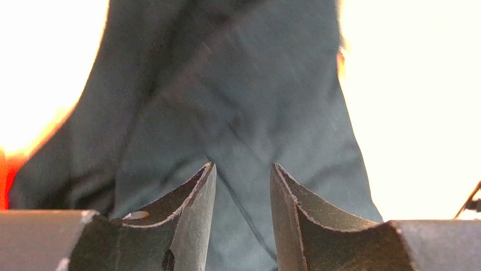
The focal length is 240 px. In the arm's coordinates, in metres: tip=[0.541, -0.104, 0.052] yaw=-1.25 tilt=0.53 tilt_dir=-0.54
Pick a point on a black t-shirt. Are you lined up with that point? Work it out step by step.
Black t-shirt: at (212, 89)
Where the gripper would land: (222, 140)
Error right in the image ≈ -0.007 m
Error up in the image ≈ 0.041 m
Image right, in the arm's axes = (cos(yaw), sin(yaw)) = (cos(-1.25), sin(-1.25)) = (0.315, -0.949)
Image up, in the arm's axes = (-sin(yaw), cos(yaw)) = (0.949, 0.315)
Move = error right × image right + error up × image up = -0.007 × (0.315, -0.949) + 0.041 × (0.949, 0.315) = (0.037, 0.020) m
New position = tip + move = (0.541, -0.104) + (0.037, 0.020) = (0.578, -0.084) m
Distance to move = √(0.037² + 0.020²) = 0.042 m
Lined up (within 0.02 m)? 0.042 ≥ 0.02, so no
